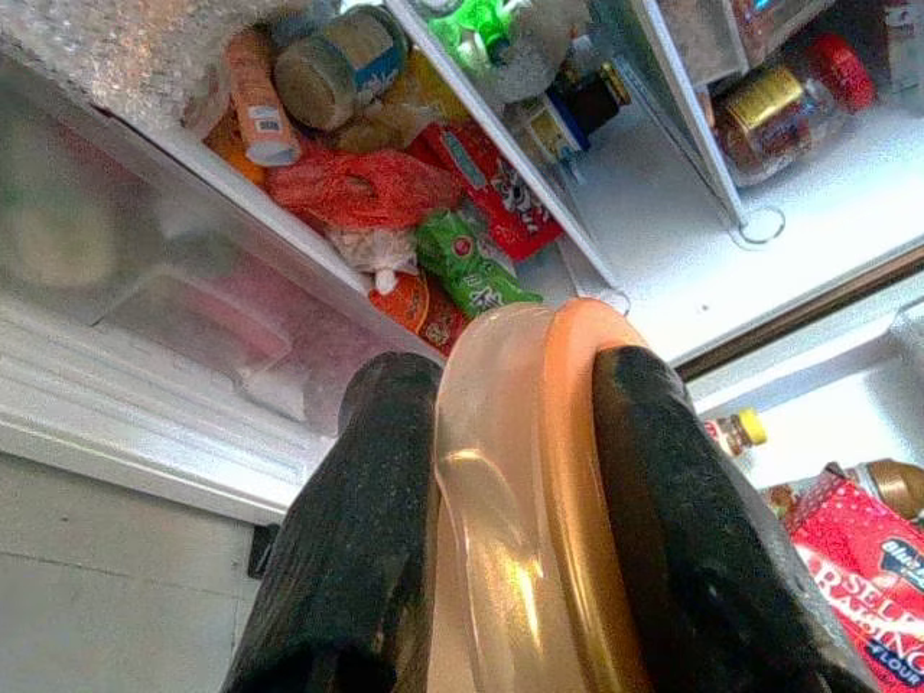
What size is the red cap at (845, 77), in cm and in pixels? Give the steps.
True size ≈ 7.9 cm
Endpoints: (820, 38), (865, 107)
Apparent size = √((865 − 820)² + (107 − 38)²) = 82 px
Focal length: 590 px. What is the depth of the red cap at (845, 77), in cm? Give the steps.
Distance = focal length × true size / apparent size = 590 × 7.9 / 82 = 56.8 cm
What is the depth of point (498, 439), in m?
0.07
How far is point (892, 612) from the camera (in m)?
0.38
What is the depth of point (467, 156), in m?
0.63
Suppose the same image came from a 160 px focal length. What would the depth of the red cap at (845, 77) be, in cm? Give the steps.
Distance = focal length × true size / apparent size = 160 × 7.9 / 82 = 15.4 cm
